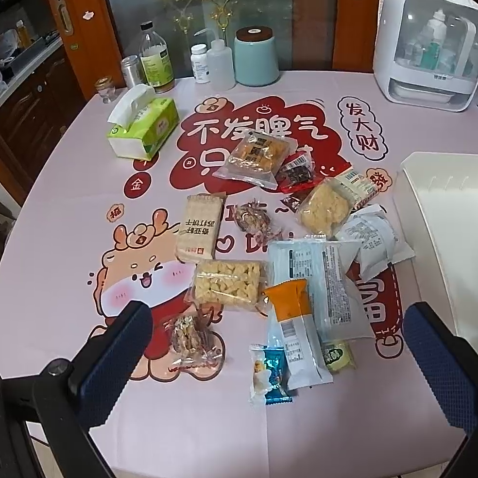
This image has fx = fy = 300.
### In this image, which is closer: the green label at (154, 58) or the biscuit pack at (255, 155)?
the biscuit pack

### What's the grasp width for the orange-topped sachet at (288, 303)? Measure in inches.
approx. 1.7 in

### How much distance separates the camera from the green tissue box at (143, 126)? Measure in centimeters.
approx. 50.6 cm

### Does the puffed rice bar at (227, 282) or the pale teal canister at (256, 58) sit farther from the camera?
the pale teal canister

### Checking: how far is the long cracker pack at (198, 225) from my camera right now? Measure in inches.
approx. 17.3 in

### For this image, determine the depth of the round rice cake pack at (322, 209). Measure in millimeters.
approx. 423 mm

